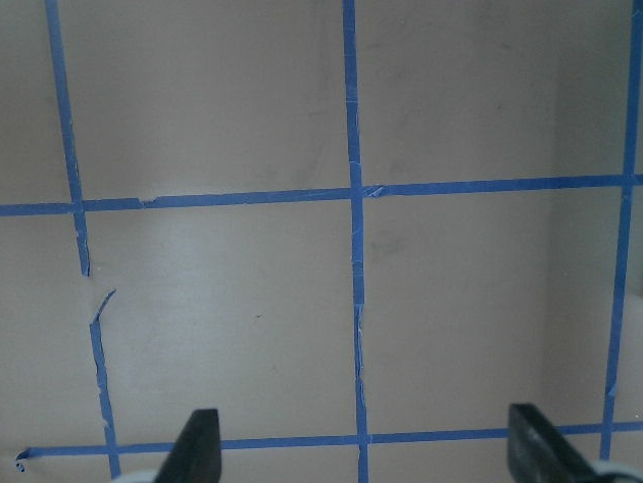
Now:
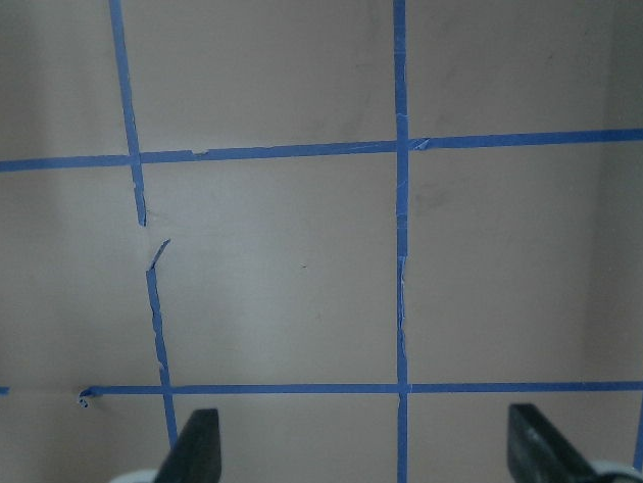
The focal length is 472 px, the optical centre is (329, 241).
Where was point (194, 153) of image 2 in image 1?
[141, 201]
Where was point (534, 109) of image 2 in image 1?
[485, 157]
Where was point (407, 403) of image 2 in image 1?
[368, 455]
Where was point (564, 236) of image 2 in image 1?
[519, 281]
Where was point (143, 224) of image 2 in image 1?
[86, 274]
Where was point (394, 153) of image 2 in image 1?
[348, 200]
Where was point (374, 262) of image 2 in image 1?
[330, 311]
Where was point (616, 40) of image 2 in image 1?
[561, 91]
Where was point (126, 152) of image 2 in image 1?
[68, 200]
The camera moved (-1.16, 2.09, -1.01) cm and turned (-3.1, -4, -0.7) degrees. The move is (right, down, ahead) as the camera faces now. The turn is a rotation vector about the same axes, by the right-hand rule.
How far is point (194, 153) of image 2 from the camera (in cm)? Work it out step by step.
Match in image 1: (141, 201)
Lens distortion: small
With the camera's turn undone = (141, 201) rotated by (3.1, 4, 0.7) degrees = (178, 174)
Parallax in y = 174 - 153 = 21 px
Pixels from centre = 174 - 241 = -67 px
Depth = (focal length · move down - pixels from centre · move ahead) / parallax = (472 · 2.09 - (-67) · (-1.01)) / 21 = (986.48 - 67.67) / 21 = 918.81 / 21 = 43.8 cm
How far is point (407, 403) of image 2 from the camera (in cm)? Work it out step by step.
Match in image 1: (368, 455)
Lens distortion: small
With the camera's turn undone = (368, 455) rotated by (3.1, 4, 0.7) degrees = (398, 427)
Parallax in y = 427 - 403 = 24 px
Pixels from centre = 427 - 241 = 186 px
Depth = (focal length · move down - pixels from centre · move ahead) / parallax = (472 · 2.09 - 186 · (-1.01)) / 24 = (986.48 - (-187.86)) / 24 = 1174.34 / 24 = 48.9 cm
